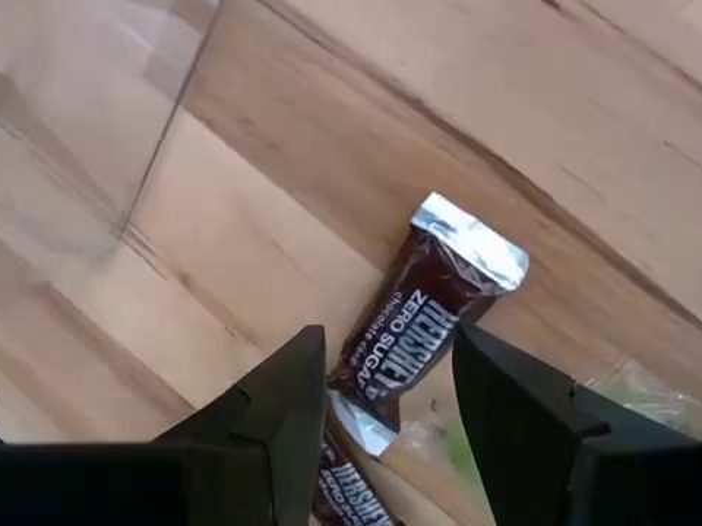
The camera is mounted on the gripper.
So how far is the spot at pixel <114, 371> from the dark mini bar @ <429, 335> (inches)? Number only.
4.8
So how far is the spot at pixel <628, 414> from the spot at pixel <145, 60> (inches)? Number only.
5.5
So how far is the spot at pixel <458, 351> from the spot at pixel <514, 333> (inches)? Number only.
1.3
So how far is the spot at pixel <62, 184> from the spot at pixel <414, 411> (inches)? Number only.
5.3
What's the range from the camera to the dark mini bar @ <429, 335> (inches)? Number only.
4.9
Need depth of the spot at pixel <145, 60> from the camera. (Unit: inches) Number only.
5.2
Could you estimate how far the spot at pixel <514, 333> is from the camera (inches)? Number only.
4.9
